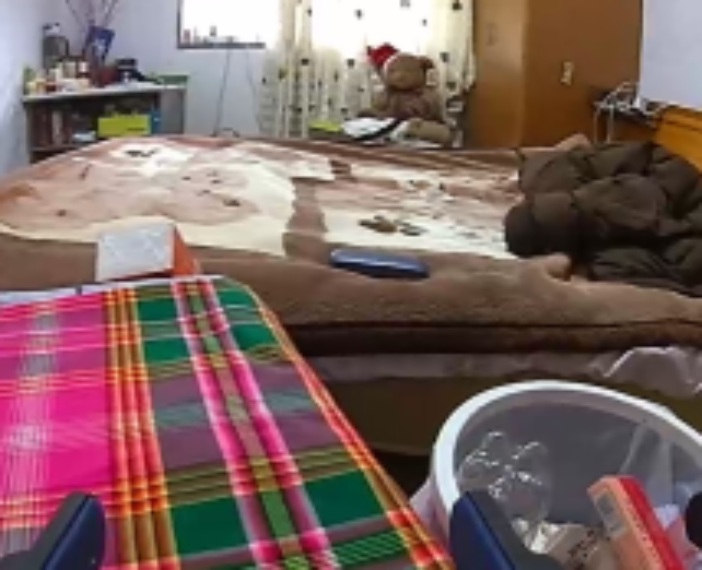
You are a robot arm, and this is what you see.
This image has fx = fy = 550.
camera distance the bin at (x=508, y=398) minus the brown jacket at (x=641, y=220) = -48.5 cm
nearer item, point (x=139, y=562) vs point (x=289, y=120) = Point (x=139, y=562)
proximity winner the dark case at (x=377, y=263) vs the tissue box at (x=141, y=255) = The tissue box
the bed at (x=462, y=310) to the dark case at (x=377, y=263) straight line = 16.7 cm
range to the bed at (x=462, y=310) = 69.5 cm
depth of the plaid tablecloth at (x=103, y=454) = 29.0 cm
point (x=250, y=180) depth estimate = 131.0 cm
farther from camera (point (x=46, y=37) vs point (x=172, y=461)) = Point (x=46, y=37)
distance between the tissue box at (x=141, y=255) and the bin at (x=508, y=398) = 38.9 cm
